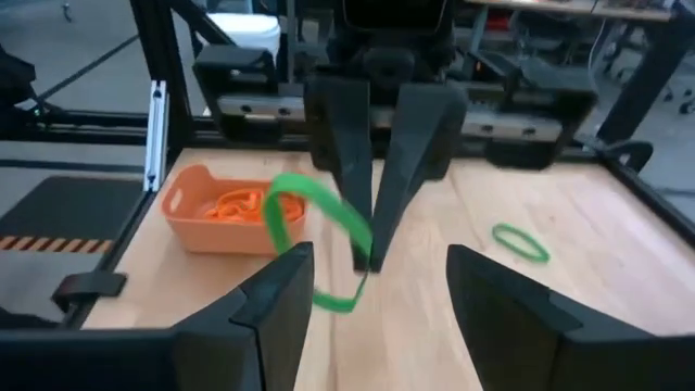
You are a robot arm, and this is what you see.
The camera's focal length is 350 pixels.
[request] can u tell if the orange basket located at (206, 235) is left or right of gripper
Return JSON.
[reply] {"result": "left"}
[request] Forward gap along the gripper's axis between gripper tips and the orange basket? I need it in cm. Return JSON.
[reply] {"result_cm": 23.3}
